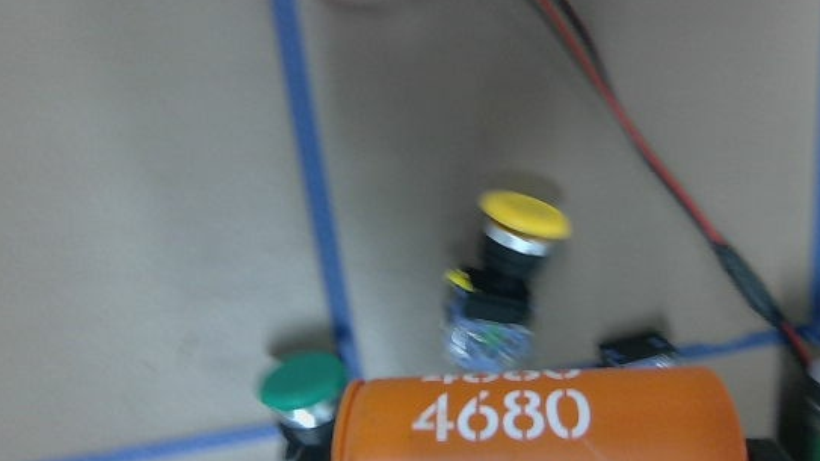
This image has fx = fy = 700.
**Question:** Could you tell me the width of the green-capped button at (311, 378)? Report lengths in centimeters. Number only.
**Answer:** 3.7

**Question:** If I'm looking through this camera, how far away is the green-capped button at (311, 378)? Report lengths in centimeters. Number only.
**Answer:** 30.7

